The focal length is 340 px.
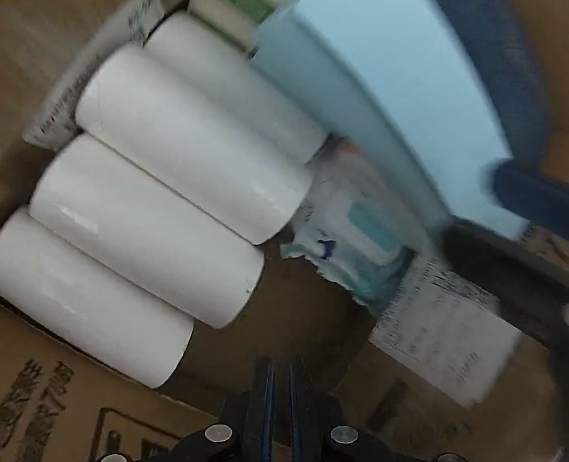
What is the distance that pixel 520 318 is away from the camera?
6.5cm

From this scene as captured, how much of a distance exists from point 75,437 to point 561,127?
12.56 inches

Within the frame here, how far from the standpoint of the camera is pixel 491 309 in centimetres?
15.0

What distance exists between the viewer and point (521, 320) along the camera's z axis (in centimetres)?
6.5

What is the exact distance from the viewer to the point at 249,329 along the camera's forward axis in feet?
0.691

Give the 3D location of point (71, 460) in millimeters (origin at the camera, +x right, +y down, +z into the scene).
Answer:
(-83, 84, 91)

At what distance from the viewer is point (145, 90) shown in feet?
0.355

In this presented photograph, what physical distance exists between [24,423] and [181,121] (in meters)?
0.130

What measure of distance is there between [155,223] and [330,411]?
0.085m

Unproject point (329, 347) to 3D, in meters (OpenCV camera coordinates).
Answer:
(0.031, 0.081, 0.228)

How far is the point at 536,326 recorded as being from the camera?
0.199 feet

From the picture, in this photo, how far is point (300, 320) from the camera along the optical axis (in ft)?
0.724

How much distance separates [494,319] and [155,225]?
0.531 ft

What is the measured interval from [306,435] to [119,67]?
5.22 inches

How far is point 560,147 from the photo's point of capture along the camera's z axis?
169 mm

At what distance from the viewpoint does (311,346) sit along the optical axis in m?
0.226

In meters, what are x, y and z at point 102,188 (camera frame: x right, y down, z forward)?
(-0.064, -0.017, 0.110)
